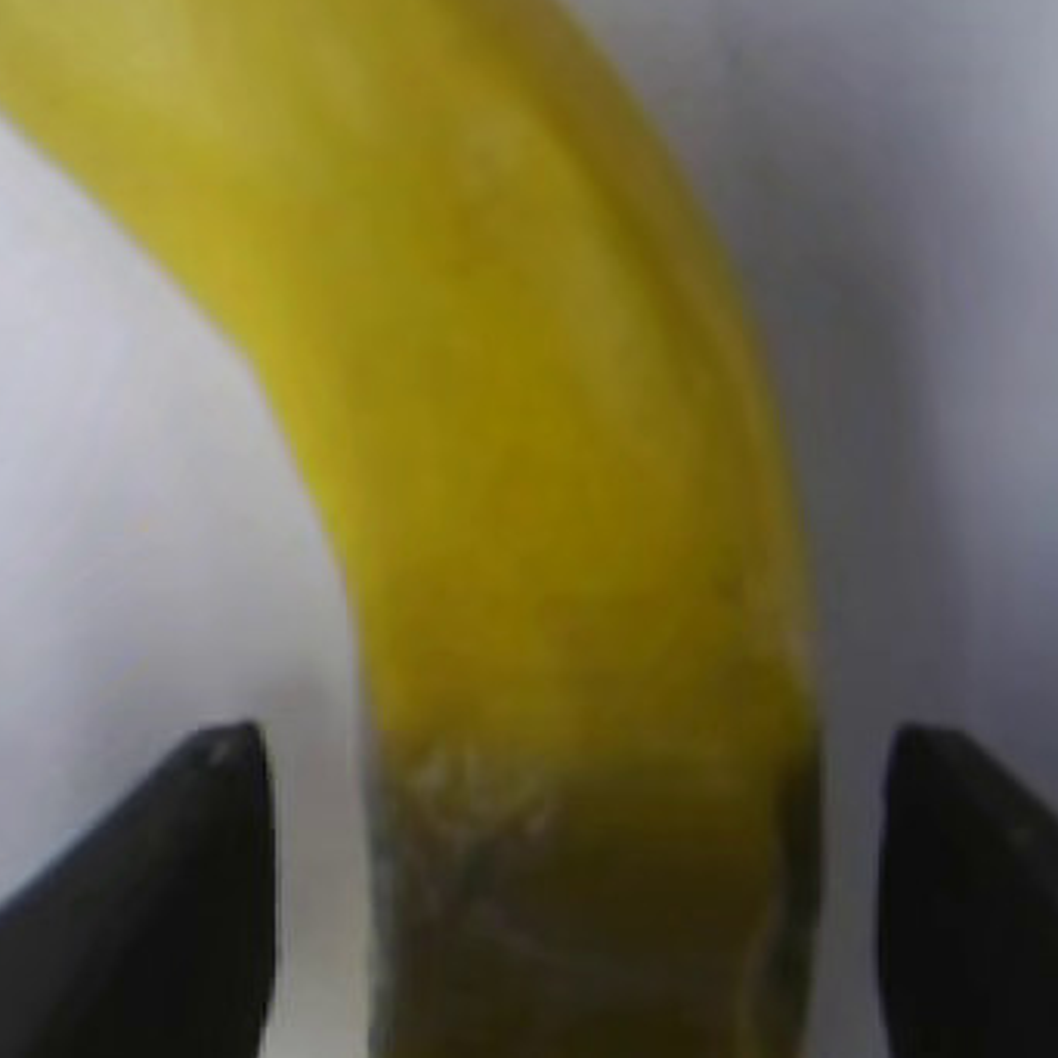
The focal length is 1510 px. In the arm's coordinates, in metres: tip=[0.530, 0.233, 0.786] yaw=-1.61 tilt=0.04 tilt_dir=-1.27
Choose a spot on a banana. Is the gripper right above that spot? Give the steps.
Banana: pixel (267, 41)
Where the gripper would land: (581, 848)
Gap right in the picture ≈ -0.021 m
Gap up in the picture ≈ 0.061 m
Picture right, in the arm's axes = (cos(yaw), sin(yaw)) = (cos(-1.61), sin(-1.61)) = (-0.039, -0.999)
Picture up, in the arm's axes = (-sin(yaw), cos(yaw)) = (0.999, -0.039)
Move = gap right × picture right + gap up × picture up = -0.021 × (-0.039, -0.999) + 0.061 × (0.999, -0.039) = (0.062, 0.019) m
Target = tip + move = (0.530, 0.233) + (0.062, 0.019) = (0.592, 0.252) m
Distance to move = √(0.062² + 0.019²) = 0.065 m
Lined up (within 0.02 m)? 0.065 ≥ 0.02, so no
